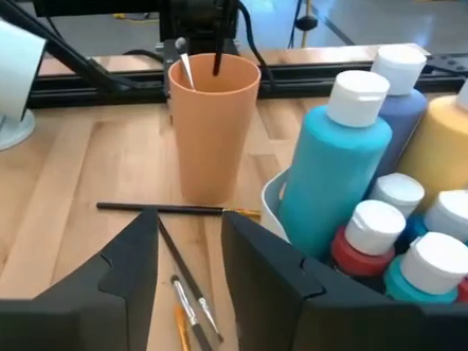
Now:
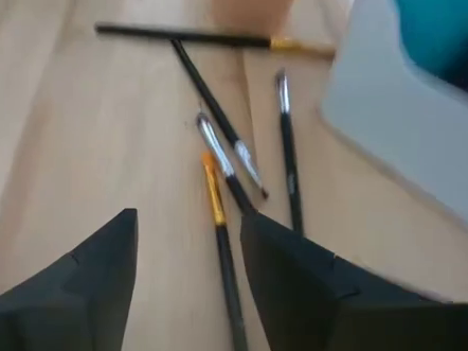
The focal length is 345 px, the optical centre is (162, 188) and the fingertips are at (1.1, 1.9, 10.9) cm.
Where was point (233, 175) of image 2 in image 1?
[198, 324]
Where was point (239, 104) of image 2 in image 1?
[201, 264]
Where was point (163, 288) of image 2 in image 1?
out of view
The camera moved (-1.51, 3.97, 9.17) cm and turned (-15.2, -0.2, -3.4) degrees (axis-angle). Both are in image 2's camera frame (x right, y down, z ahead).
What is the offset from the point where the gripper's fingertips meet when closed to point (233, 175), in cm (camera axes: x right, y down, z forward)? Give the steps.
Match in image 1: (198, 324)
Lens distortion: small
Corrected for the turn = (198, 324) rotated by (15.2, 0.2, 3.4) degrees = (192, 228)
Parallax in y = 228 − 175 = 53 px
Pixels from centre = 228 − 188 = 40 px
Depth = (focal length × move down − pixels from centre × move ahead) / parallax = (345 × 3.97 − 40 × 9.17) / 53 = (1369.65 − 366.8) / 53 = 1002.85 / 53 = 18.9 cm
Right of the camera = (x − centre x) × depth / focal length = (233 − 162) × 18.9 / 345 = 3.9 cm
Down from the camera = (y − centre y) × depth / focal length = (175 − 188) × 18.9 / 345 = -0.7 cm
Offset = (right, down, depth) − fingertips = (3.9, -0.7, 18.9) − (1.1, 1.9, 10.9) = (2.8, -2.6, 8.0) cm
Would the fingertips close on that exact spot? no
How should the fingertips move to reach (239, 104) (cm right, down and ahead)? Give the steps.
Match in image 1: (201, 264)
Lens distortion: small
Corrected for the turn = (201, 264) rotated by (15.2, 0.2, 3.4) degrees = (200, 173)
Parallax in y = 173 − 104 = 69 px
Pixels from centre = 173 − 188 = -15 px
Depth = (focal length × move down − pixels from centre × move ahead) / parallax = (345 × 3.97 − (-15) × 9.17) / 69 = (1369.65 − (-137.55)) / 69 = 1507.2 / 69 = 21.8 cm
Right of the camera = (x − centre x) × depth / focal length = (239 − 162) × 21.8 / 345 = 4.9 cm
Down from the camera = (y − centre y) × depth / focal length = (104 − 188) × 21.8 / 345 = -5.3 cm
Offset = (right, down, depth) − fingertips = (4.9, -5.3, 21.8) − (1.1, 1.9, 10.9) = (3.8, -7.2, 10.9) cm
Would the fingertips close on that exact spot? no
